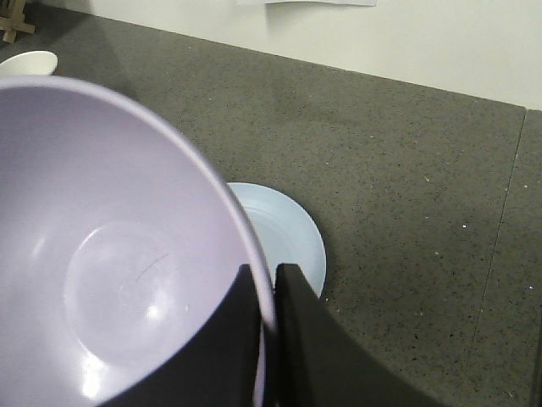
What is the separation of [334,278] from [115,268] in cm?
32.7

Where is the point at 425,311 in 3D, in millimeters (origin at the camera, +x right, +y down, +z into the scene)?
(157, 123, 421)

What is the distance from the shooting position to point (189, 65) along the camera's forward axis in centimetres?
75.2

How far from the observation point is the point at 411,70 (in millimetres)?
648

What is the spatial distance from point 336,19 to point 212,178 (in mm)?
608

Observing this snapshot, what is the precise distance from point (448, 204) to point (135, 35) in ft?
2.215

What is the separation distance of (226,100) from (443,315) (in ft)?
1.463

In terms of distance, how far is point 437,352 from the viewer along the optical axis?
395 millimetres

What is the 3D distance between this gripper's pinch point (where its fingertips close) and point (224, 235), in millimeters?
28

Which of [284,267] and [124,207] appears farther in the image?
[124,207]

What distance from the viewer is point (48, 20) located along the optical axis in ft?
3.023

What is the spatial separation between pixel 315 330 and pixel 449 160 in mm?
523

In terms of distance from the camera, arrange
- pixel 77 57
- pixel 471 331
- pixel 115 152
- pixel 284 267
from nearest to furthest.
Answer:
pixel 284 267, pixel 115 152, pixel 471 331, pixel 77 57

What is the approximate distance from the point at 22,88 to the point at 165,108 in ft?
1.901

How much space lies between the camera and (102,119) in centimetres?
13.1

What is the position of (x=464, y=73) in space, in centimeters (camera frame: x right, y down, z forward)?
(28.6, -17.0, 61.2)

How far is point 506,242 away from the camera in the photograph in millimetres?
463

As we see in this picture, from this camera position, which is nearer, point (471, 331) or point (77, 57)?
point (471, 331)

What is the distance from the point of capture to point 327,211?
0.512 meters

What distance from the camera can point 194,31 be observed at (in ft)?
2.654

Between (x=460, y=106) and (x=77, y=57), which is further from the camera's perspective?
(x=77, y=57)

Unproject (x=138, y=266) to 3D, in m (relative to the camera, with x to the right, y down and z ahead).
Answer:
(-0.049, 0.029, 0.159)

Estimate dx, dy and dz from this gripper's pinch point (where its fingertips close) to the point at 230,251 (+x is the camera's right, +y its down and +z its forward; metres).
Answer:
(-0.013, -0.009, 0.018)

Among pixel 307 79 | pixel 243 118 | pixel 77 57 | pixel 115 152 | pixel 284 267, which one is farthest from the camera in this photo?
pixel 77 57

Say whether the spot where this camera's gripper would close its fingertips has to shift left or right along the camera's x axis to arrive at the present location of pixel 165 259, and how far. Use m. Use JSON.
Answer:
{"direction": "left", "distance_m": 0.039}

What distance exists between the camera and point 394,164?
55.2 centimetres

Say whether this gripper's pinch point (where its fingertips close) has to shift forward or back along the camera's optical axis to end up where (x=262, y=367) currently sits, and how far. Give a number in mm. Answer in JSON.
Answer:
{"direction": "back", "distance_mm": 26}
